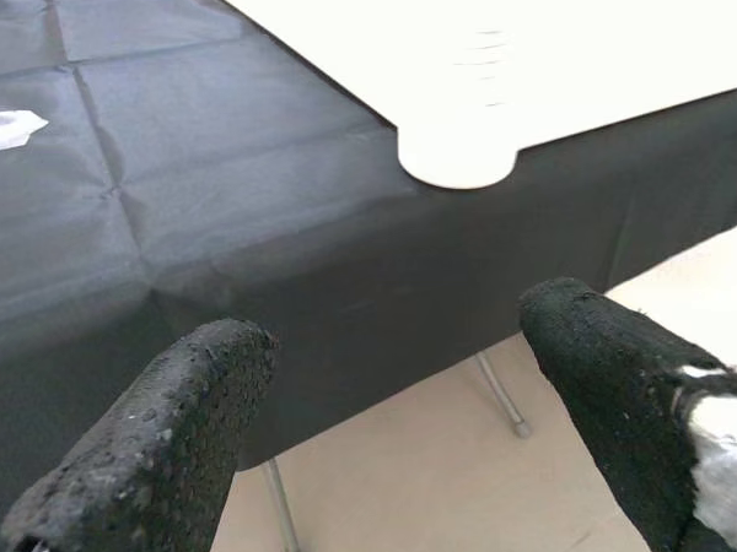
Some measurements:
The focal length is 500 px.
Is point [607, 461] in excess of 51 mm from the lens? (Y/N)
Y.
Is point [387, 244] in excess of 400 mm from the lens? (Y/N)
N.
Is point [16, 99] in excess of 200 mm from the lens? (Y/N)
Y.
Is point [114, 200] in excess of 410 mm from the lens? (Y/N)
N.
